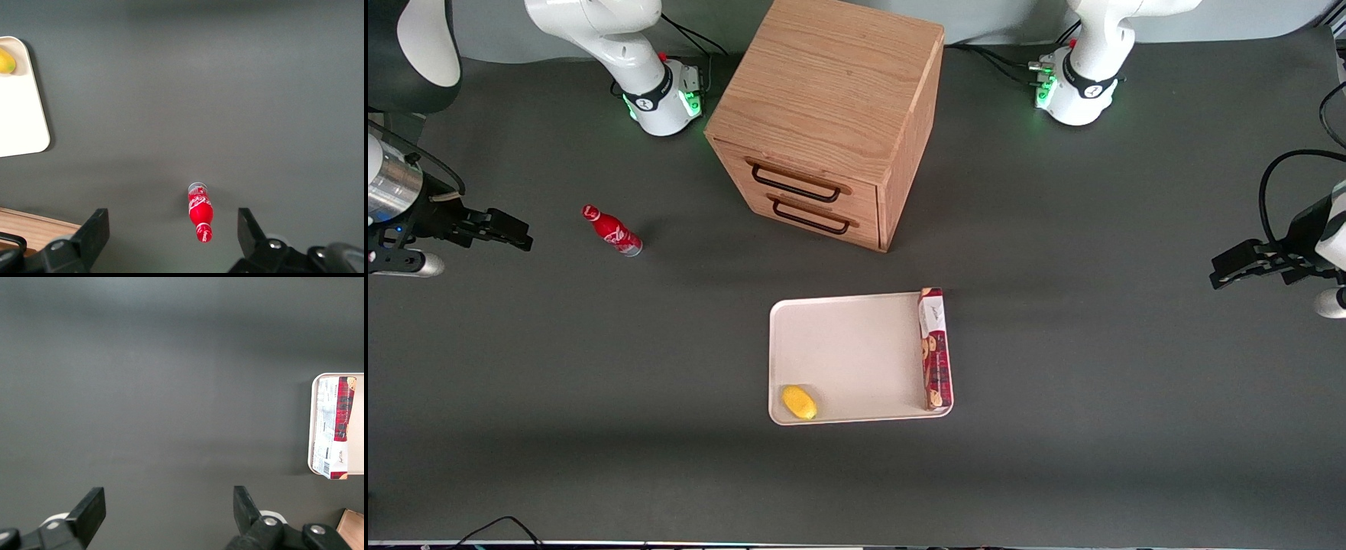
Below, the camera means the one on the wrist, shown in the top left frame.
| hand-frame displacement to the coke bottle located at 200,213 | 3.9 cm right / 13.6 cm down / 26.9 cm forward |
